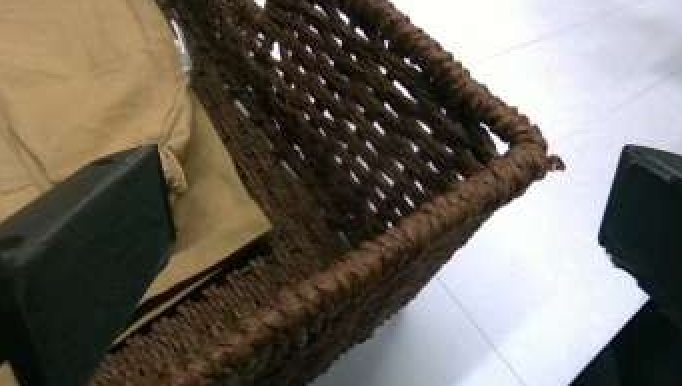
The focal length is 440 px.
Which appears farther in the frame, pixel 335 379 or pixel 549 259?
pixel 549 259

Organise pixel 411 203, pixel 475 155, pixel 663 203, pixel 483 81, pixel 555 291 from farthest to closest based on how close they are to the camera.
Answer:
pixel 483 81
pixel 555 291
pixel 411 203
pixel 475 155
pixel 663 203

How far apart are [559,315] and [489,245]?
0.169 ft

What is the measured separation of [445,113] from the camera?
0.477 ft

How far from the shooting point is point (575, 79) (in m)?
0.358

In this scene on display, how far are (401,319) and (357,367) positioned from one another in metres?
0.032

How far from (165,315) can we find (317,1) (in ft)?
0.489

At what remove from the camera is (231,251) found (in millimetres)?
196

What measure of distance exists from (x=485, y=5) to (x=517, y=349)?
31.7 cm

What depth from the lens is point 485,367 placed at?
203 millimetres

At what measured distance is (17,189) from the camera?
171mm

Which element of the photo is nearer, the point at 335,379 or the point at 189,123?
the point at 335,379

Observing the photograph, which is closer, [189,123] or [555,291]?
[189,123]

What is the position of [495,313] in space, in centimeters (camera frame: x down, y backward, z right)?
(6.2, -22.1, 8.0)

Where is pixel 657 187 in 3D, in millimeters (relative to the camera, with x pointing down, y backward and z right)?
(-1, -72, 54)

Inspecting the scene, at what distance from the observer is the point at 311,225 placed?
0.226 metres

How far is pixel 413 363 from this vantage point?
0.198m

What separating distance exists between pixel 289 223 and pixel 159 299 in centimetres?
7.1

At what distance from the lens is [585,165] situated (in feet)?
0.980

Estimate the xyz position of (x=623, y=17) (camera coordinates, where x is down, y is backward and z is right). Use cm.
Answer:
(-18.3, -44.0, 29.4)

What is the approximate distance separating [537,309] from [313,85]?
0.539ft

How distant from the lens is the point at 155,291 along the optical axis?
181 mm

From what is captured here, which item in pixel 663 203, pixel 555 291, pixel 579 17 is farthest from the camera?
pixel 579 17
